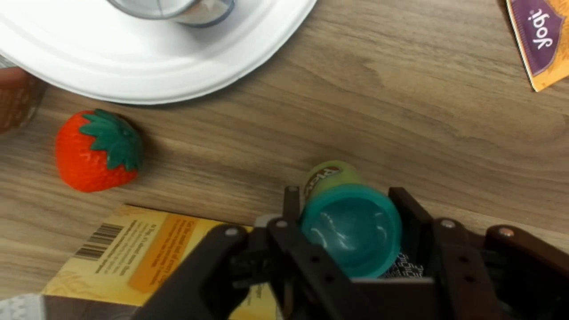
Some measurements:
(1) Depth to the small tub at pixel (351, 236), please. Report lengths in inches.
Solution: Somewhere near 6.0 inches.
(2) How much greater is the camera distance to pixel (220, 127) than to pixel (106, 154) (inches)?
Solution: Something like 1.3 inches.
(3) Is it more than 20 inches from the camera to pixel (353, 159)? True or false?
Solution: false
(4) What is the depth value of pixel (531, 144) (inches)?
Solution: Around 8.1 inches.
(5) how far away is pixel (212, 123) from the camera in this shot
Report lengths in inches.
Solution: Maybe 8.0 inches.
(6) Find the depth of pixel (504, 216). Report lengths in inches.
Solution: Roughly 8.9 inches.
